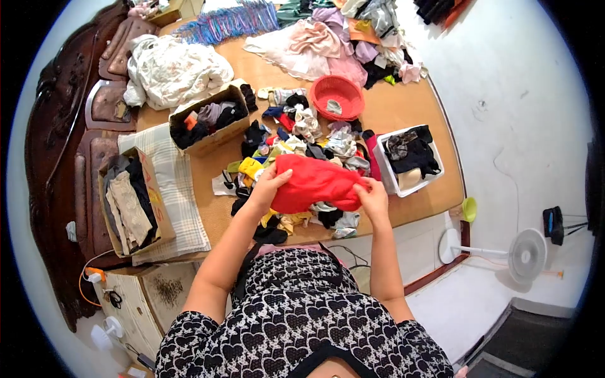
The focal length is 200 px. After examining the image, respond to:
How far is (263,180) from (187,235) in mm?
595

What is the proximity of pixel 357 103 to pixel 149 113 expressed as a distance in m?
1.19

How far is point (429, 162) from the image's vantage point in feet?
2.51

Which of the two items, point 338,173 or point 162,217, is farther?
point 162,217

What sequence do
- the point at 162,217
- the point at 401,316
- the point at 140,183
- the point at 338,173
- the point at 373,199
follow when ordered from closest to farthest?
the point at 401,316 → the point at 373,199 → the point at 338,173 → the point at 140,183 → the point at 162,217

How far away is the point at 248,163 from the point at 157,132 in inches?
20.88

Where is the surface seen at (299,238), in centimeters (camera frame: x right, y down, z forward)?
(-1.9, 23.4, 86.5)

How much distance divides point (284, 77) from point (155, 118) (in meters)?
0.79

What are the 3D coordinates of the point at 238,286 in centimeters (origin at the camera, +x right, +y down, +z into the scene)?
(-14.7, 22.6, 38.2)

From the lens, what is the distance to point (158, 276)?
0.67m

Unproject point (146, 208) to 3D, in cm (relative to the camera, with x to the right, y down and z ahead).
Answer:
(-60.3, 8.2, 56.2)

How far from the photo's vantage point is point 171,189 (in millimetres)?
752

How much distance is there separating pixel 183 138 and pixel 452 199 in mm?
1535

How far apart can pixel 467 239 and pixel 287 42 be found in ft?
8.14

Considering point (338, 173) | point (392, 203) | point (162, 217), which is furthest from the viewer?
point (392, 203)

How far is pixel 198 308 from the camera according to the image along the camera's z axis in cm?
26.9

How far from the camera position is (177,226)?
0.72 meters

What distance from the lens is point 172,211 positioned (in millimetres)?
720

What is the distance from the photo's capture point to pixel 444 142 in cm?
108.9

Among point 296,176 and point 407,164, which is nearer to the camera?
point 296,176

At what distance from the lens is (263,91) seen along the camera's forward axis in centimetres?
92.6

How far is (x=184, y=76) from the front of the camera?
0.76m
